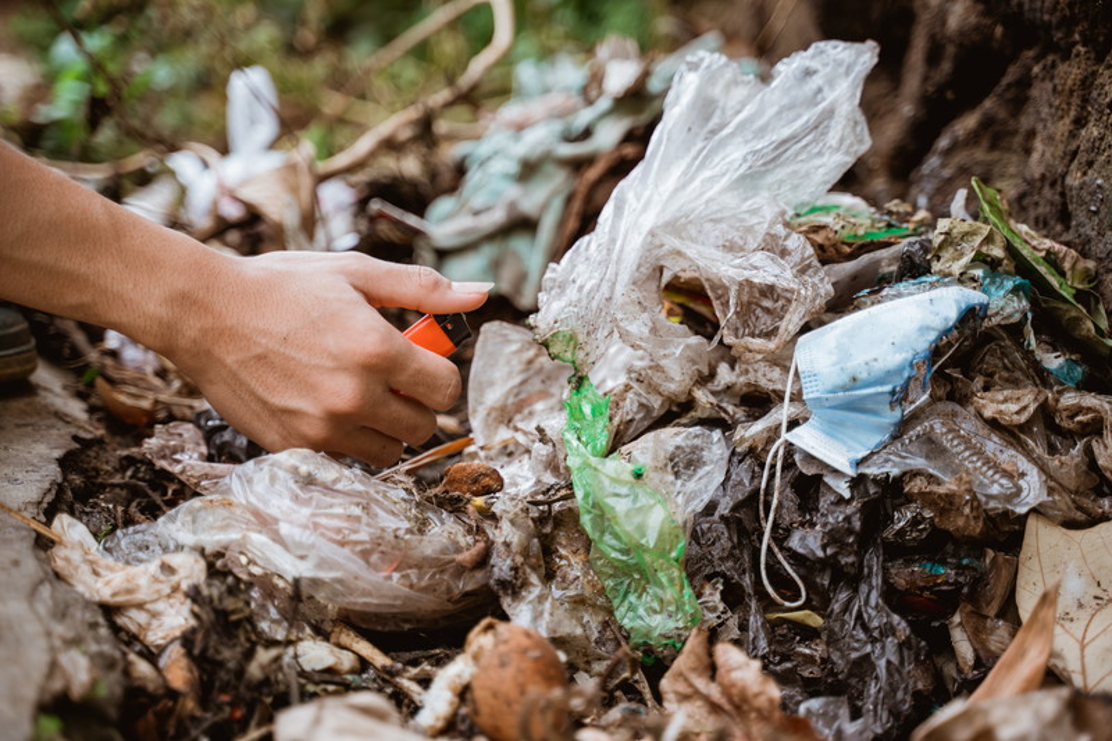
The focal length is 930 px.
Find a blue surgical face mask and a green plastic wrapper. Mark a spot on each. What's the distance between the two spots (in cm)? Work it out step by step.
Blue surgical face mask: pixel (869, 371), depth ≈ 48.9 cm
Green plastic wrapper: pixel (627, 528), depth ≈ 49.4 cm
Gap in the image plane ≈ 15.2 cm
Depth gap = 49.4 - 48.9 = 0.5 cm
Total distance = √(gap in the image plane² + depth gap²) = √(15.2² + 0.5²) = 15.2 cm
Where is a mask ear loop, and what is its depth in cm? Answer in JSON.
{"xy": [774, 506], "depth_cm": 49.6}
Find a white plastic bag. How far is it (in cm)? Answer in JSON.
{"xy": [710, 223], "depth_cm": 58.8}
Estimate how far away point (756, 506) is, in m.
0.52
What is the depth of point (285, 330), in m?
0.51
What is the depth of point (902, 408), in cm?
49.8
